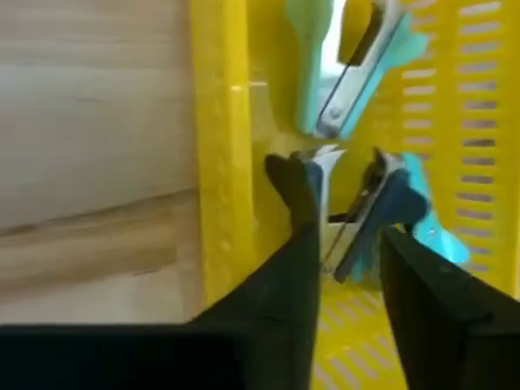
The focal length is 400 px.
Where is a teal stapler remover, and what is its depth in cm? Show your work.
Location: (337, 85)
Edges: (286, 9), (376, 88)
Size in the image = sqrt((376 - 286)**2 + (88 - 9)**2) = 120 px
Physical size ~ 4.7 cm
Distance = focal length * physical size / size in the image = 400 * 4.7 / 120 = 15.7 cm
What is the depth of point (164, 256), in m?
0.147
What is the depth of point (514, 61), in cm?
14.3
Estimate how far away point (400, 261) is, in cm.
8.6
